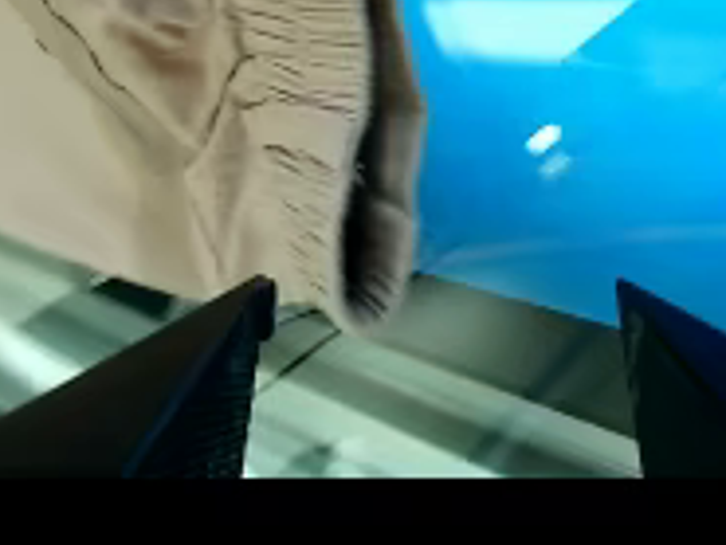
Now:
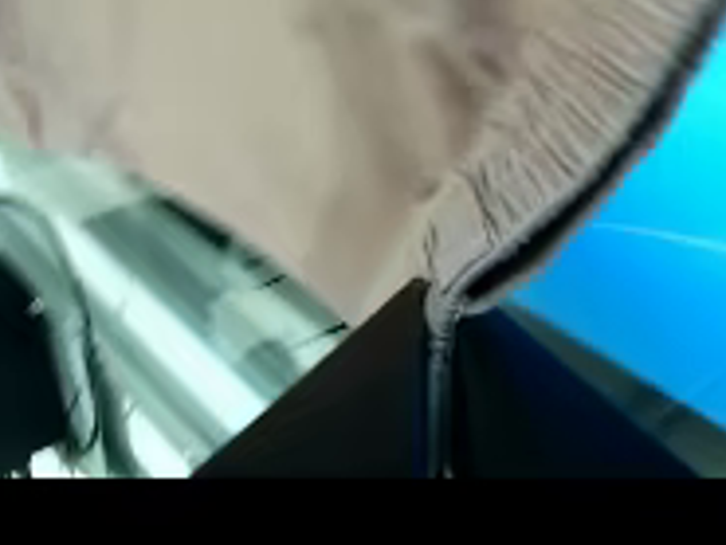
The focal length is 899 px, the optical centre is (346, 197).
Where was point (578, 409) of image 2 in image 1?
on the gripper
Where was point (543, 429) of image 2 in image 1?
on the gripper
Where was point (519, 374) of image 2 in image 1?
on the gripper
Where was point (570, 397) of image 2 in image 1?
on the gripper
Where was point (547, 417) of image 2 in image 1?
on the gripper
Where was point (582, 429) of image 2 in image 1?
on the gripper
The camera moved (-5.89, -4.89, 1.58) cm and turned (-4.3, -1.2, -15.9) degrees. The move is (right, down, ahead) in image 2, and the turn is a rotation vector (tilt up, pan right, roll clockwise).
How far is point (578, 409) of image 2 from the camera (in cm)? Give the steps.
In image 1: it moves with the camera, so can't triangulate
Estimated depth: about 11.6 cm
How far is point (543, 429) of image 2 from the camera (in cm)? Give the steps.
In image 1: it moves with the camera, so can't triangulate
Estimated depth: about 11.0 cm
